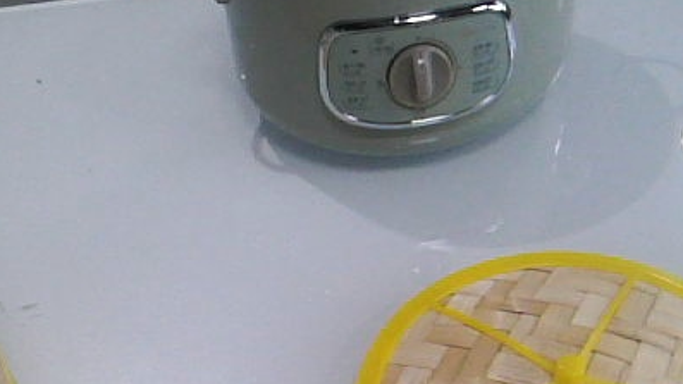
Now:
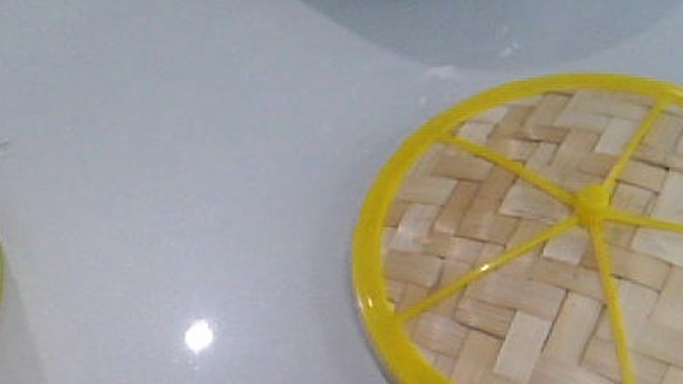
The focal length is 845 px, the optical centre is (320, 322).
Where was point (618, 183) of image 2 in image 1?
[594, 353]
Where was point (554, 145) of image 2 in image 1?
[535, 317]
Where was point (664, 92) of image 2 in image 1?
[634, 271]
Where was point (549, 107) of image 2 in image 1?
[530, 282]
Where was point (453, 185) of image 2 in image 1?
[444, 350]
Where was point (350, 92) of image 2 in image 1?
[350, 262]
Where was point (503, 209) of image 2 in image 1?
[489, 374]
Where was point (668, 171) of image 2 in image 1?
[639, 343]
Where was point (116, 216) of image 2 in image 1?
[131, 372]
